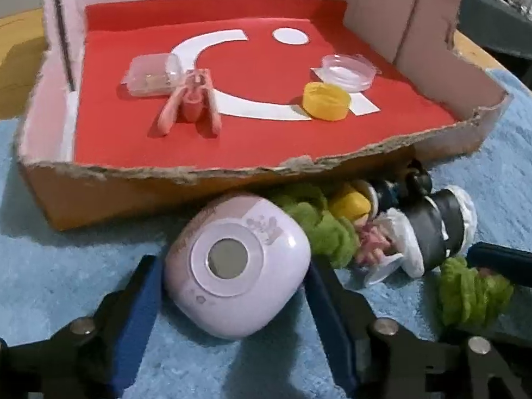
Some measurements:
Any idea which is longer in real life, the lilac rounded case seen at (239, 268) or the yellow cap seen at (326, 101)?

lilac rounded case

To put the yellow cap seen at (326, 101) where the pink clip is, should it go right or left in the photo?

left

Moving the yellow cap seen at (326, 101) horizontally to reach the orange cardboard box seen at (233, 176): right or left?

left

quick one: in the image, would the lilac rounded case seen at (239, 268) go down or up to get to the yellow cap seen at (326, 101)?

up

